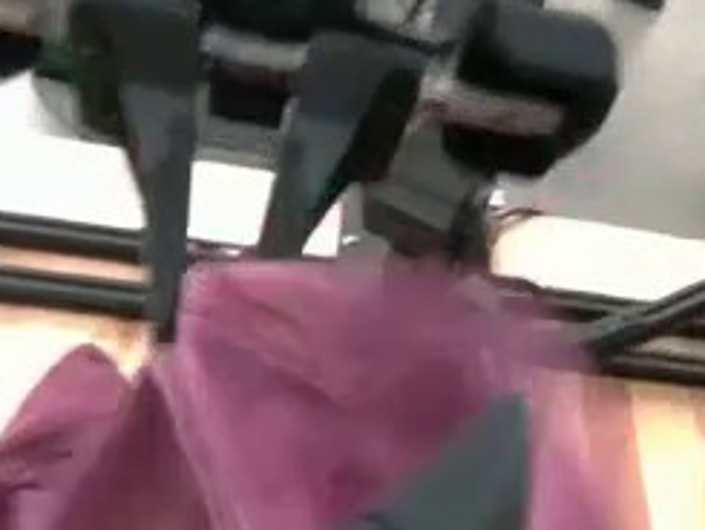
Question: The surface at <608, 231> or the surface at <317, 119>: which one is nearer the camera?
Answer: The surface at <317, 119>

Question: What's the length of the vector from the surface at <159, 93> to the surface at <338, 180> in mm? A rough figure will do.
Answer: 47 mm

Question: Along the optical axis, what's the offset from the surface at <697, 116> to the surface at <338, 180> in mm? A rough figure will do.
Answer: -2379 mm

